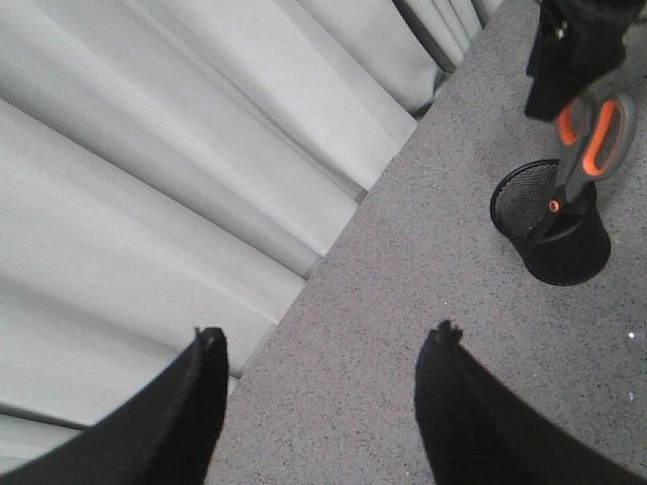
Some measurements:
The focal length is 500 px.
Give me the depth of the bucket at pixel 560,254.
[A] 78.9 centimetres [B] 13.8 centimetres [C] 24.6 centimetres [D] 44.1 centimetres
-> [D] 44.1 centimetres
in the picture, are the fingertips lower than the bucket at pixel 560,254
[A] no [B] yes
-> [B] yes
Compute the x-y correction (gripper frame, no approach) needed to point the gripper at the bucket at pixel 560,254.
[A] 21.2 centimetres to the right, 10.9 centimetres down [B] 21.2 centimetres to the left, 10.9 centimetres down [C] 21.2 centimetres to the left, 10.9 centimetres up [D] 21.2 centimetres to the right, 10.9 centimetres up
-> [A] 21.2 centimetres to the right, 10.9 centimetres down
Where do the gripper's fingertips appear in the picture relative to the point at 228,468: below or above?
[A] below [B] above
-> [B] above
